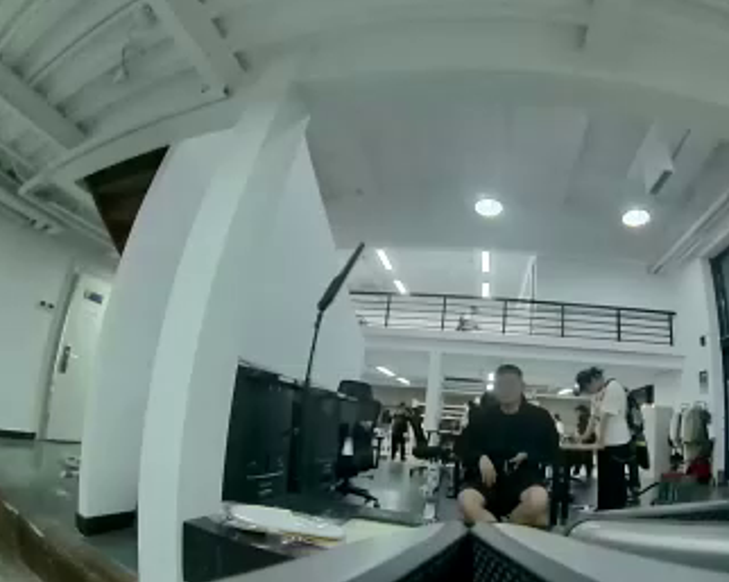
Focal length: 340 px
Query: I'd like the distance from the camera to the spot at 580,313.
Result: Somewhere near 19.7 feet.
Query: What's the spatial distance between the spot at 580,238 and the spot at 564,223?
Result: Close to 1.9 feet.
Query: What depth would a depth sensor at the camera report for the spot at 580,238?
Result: Roughly 20.4 feet from the viewpoint.
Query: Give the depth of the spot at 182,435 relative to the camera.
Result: It's about 3.6 feet away.
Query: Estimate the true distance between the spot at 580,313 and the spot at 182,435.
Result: Estimated: 23.0 feet.
